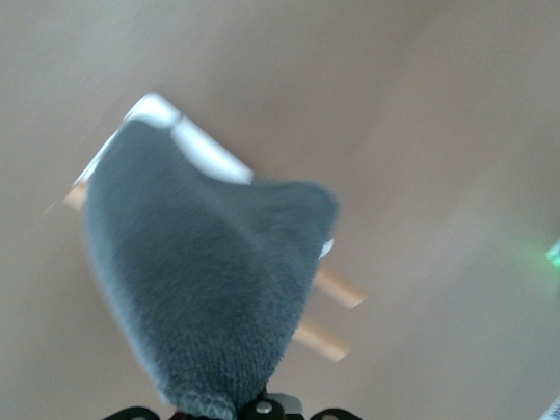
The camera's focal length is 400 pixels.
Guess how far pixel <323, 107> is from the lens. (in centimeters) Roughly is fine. 40 centimeters
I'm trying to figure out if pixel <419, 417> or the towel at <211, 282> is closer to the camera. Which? the towel at <211, 282>
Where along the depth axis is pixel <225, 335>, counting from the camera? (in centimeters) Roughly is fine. 12 centimeters
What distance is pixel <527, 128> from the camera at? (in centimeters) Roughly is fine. 49 centimeters
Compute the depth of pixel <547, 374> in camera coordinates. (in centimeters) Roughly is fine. 64 centimeters
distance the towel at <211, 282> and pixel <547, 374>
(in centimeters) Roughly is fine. 72 centimeters
